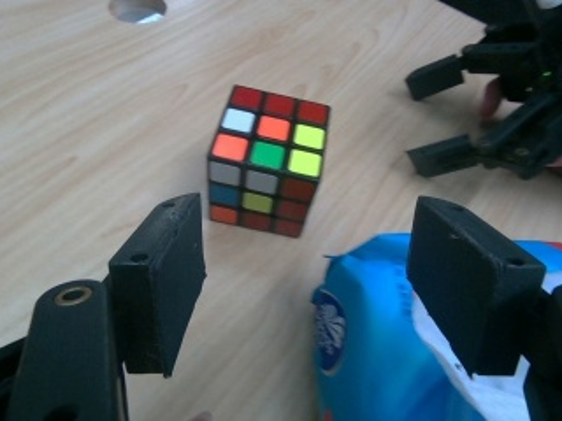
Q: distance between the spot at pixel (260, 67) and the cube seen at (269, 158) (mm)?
155 millimetres
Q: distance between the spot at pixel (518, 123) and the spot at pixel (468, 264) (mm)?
185 millimetres
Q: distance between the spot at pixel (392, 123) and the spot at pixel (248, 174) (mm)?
157 millimetres
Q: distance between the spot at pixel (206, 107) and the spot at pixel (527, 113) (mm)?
205 millimetres
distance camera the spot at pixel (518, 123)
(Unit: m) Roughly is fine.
0.22 metres
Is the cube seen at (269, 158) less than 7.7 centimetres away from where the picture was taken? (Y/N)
N
